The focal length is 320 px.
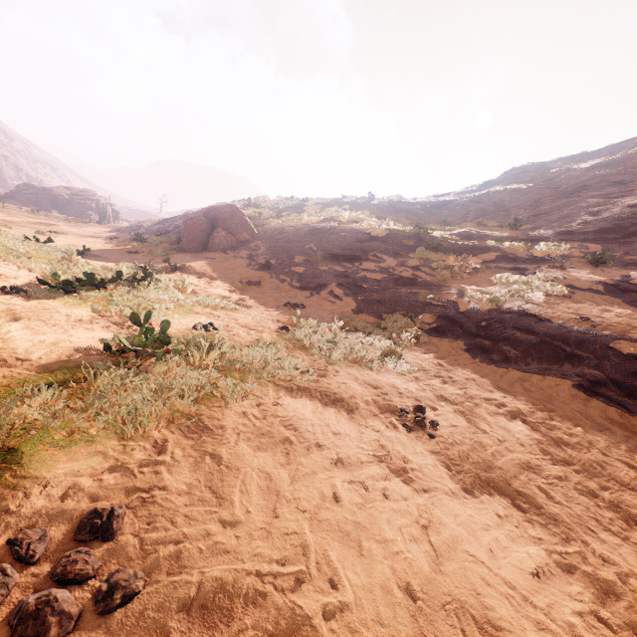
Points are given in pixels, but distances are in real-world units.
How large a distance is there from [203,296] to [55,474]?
6.45m

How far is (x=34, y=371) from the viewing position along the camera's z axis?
291 centimetres

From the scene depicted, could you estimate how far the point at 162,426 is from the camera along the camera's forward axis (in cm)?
245

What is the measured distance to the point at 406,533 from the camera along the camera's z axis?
2000 mm

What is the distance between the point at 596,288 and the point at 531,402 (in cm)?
575

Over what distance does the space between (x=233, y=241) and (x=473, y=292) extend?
450 inches

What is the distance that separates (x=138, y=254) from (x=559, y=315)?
593 inches

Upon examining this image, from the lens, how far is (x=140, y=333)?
3721 millimetres

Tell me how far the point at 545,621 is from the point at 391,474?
1.14 metres

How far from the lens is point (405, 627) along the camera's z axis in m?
1.46

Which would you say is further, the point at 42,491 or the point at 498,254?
the point at 498,254

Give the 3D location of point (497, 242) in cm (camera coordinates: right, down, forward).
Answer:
(712, -303, 1269)

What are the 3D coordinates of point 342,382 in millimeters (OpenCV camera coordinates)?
(334, 879, 4363)

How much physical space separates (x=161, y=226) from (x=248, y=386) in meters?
21.6

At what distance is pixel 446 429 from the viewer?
358 centimetres

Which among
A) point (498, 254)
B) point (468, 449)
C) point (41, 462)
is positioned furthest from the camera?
point (498, 254)

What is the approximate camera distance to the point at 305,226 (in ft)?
54.3

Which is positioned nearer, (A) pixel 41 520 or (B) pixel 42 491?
(A) pixel 41 520

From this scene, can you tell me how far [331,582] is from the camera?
1599 millimetres

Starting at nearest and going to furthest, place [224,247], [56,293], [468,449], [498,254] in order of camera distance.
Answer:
[468,449]
[56,293]
[498,254]
[224,247]

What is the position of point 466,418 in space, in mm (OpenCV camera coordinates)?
(1841, 1246, 3967)

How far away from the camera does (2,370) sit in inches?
110

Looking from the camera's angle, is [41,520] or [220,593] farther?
[41,520]
